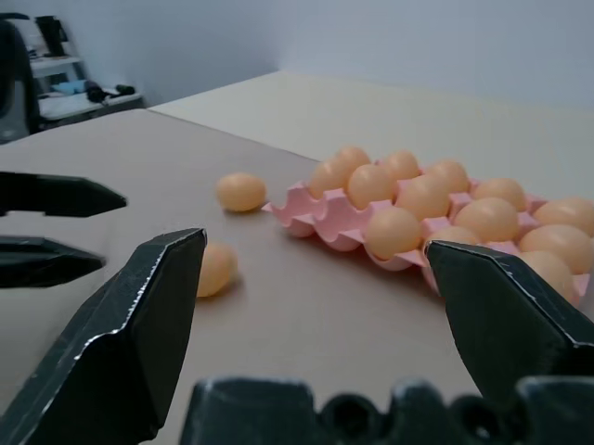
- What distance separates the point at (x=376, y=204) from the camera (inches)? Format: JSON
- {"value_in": 11.5}
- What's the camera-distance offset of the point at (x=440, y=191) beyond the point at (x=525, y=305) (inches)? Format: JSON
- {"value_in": 8.5}
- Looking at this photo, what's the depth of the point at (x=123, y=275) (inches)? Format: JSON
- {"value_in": 2.6}
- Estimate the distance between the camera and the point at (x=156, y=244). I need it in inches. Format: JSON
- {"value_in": 3.0}
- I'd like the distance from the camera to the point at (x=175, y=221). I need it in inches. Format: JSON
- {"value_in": 14.7}
